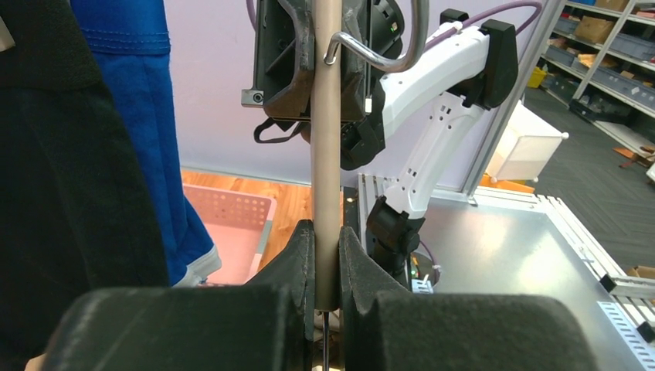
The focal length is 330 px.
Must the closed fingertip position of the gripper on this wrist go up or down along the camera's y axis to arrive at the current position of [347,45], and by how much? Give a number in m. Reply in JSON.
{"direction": "up", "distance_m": 0.070}

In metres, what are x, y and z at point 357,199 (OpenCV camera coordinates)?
(0.059, 0.027, 0.827)

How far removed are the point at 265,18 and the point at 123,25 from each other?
0.248 feet

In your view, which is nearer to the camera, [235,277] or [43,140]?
[43,140]

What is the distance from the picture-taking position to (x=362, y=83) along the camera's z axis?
154mm

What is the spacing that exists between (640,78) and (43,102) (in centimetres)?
540.5

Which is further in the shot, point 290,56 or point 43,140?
point 290,56

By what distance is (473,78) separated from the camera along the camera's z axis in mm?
426

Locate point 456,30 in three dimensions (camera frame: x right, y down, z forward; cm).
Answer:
(14.8, -19.2, 40.0)

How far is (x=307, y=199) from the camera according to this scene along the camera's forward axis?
77.6cm

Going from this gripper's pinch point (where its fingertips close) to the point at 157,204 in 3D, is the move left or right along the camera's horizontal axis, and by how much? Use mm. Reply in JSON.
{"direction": "left", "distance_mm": 89}

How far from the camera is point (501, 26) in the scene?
0.385m

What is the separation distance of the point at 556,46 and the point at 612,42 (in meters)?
0.867

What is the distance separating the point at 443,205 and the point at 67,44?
2.706ft

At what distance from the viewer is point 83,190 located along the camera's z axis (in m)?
0.126

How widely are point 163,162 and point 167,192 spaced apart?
0.056 feet

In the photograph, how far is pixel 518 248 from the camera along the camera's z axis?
747mm

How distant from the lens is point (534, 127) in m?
1.836

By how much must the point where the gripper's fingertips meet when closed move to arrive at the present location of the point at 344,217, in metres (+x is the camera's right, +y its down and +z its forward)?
(0.025, 0.046, 0.606)

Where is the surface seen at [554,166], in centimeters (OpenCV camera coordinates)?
(201.2, -20.3, 299.9)

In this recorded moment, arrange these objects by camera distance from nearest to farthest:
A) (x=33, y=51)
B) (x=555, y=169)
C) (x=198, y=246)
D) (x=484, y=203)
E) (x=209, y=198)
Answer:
1. (x=33, y=51)
2. (x=198, y=246)
3. (x=209, y=198)
4. (x=484, y=203)
5. (x=555, y=169)

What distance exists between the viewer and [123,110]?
0.146 metres

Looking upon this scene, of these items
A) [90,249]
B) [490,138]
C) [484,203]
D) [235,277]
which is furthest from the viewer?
[484,203]

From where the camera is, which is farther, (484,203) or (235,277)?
(484,203)

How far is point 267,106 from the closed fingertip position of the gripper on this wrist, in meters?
0.074

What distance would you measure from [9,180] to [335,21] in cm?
14.2

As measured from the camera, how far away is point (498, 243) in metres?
0.750
